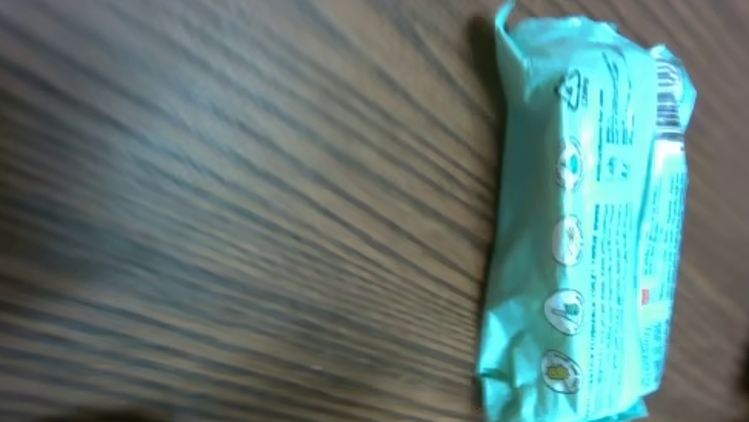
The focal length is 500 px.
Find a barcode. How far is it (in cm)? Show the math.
Location: (668, 71)
Endpoints: (669, 62), (669, 139)
Size in pixels = 139 - 62 = 77 px
Physical size ≈ 2.2 cm
Distance = focal length * physical size / size in pixels = 500 * 2.2 / 77 = 14.3 cm
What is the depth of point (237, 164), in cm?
10.5
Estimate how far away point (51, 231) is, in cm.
8.8
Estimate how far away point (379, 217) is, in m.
0.127
